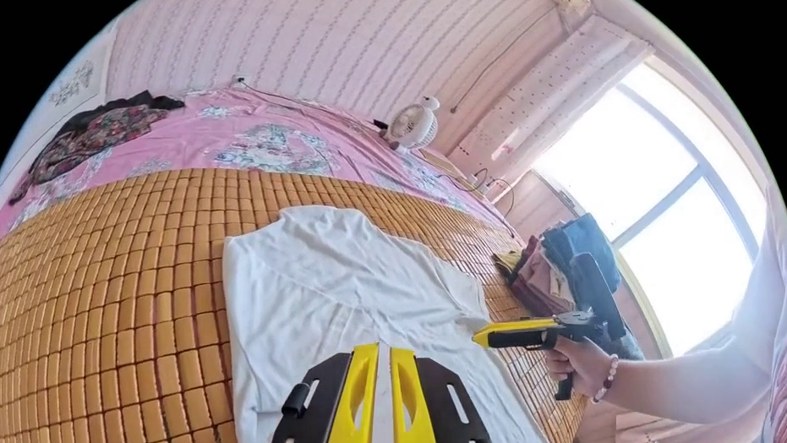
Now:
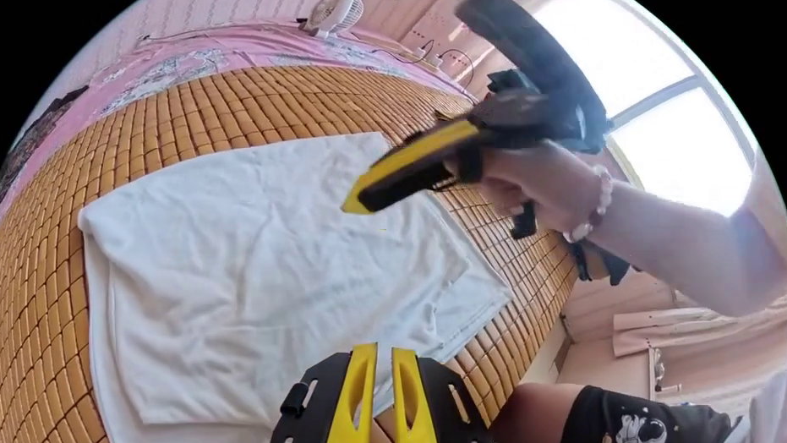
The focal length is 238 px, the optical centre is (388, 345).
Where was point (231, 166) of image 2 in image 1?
[383, 309]
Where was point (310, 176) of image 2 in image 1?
[437, 332]
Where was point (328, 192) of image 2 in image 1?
[450, 348]
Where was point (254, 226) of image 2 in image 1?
hidden
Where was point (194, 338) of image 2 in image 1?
out of view
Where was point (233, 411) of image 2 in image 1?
out of view
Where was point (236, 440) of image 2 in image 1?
out of view
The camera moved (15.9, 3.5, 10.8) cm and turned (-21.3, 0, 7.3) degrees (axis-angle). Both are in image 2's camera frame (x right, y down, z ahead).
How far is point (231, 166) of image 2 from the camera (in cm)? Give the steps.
Match in image 1: (383, 309)
Lens distortion: too large to triangulate
Estimated depth ≈ 19.0 cm
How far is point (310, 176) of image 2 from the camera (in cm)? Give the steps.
Match in image 1: (437, 332)
Lens distortion: too large to triangulate
Estimated depth ≈ 23.3 cm
